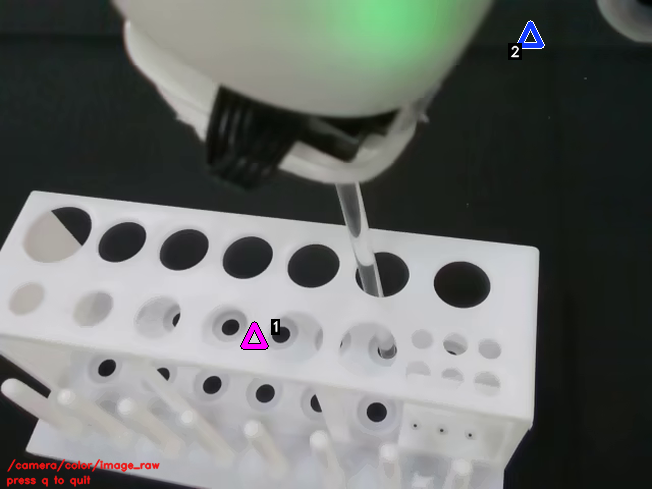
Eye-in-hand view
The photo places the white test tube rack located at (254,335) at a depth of 24 centimetres.
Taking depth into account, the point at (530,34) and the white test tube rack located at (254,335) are 31 centimetres apart.
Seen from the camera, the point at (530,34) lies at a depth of 43 centimetres.
